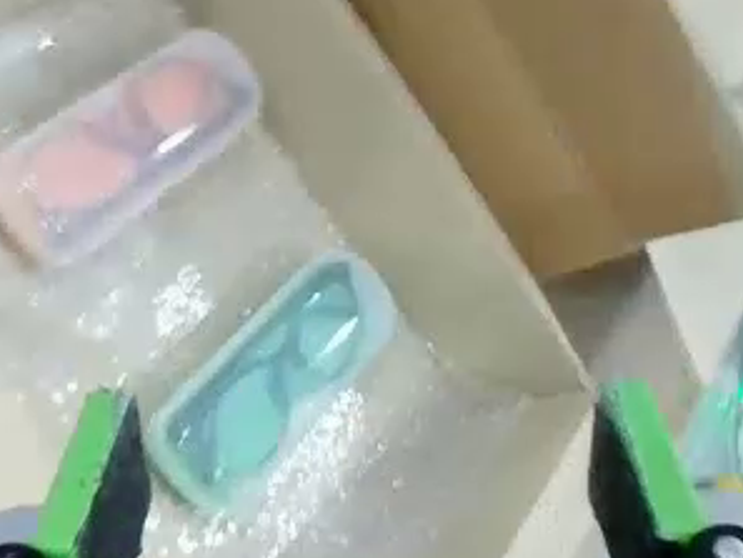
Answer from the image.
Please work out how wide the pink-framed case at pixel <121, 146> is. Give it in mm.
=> approximately 62 millimetres
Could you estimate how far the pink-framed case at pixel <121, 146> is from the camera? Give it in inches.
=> approximately 17.4 inches
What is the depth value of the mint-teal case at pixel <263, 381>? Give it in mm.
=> approximately 433 millimetres
